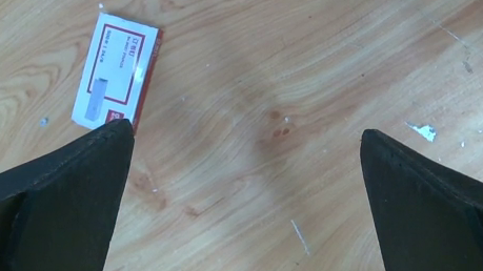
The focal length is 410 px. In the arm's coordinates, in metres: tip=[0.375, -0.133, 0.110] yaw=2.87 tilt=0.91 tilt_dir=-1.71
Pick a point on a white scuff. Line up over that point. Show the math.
White scuff: pixel (427, 131)
Where the gripper would land: (272, 118)
Gap right in the image ≈ 0.087 m
Gap up in the image ≈ -0.005 m
Image right, in the arm's axes = (cos(yaw), sin(yaw)) = (cos(2.87), sin(2.87)) = (-0.963, 0.268)
Image up, in the arm's axes = (-sin(yaw), cos(yaw)) = (-0.268, -0.963)
Move = gap right × image right + gap up × image up = 0.087 × (-0.963, 0.268) + (-0.005) × (-0.268, -0.963) = (-0.082, 0.028) m
New position = tip + move = (0.375, -0.133) + (-0.082, 0.028) = (0.293, -0.105) m
Distance to move = √((-0.082)² + 0.028²) = 0.087 m
Lined up to begin with (within 0.02 m)? 0.087 ≥ 0.02, so no
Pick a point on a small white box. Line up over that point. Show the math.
Small white box: pixel (124, 46)
Where the gripper would land: (272, 118)
Gap right in the image ≈ -0.086 m
Gap up in the image ≈ 0.039 m
Image right, in the arm's axes = (cos(yaw), sin(yaw)) = (cos(2.87), sin(2.87)) = (-0.963, 0.268)
Image up, in the arm's axes = (-sin(yaw), cos(yaw)) = (-0.268, -0.963)
Move = gap right × image right + gap up × image up = -0.086 × (-0.963, 0.268) + 0.039 × (-0.268, -0.963) = (0.072, -0.061) m
New position = tip + move = (0.375, -0.133) + (0.072, -0.061) = (0.447, -0.194) m
Distance to move = √(0.072² + (-0.061)²) = 0.094 m
Lined up to begin with (within 0.02 m)? 0.094 ≥ 0.02, so no
